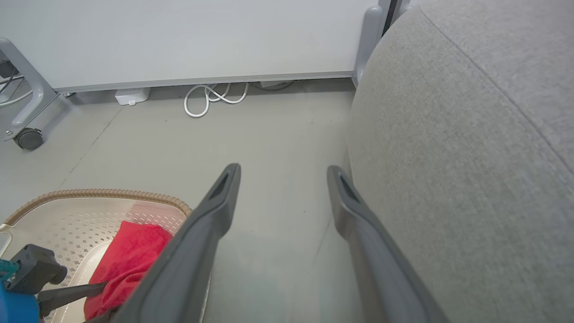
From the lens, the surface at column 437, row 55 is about 179 mm away.
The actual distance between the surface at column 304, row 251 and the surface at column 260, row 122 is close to 362 mm.
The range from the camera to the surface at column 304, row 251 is 394 mm.
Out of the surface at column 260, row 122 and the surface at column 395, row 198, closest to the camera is the surface at column 395, row 198.
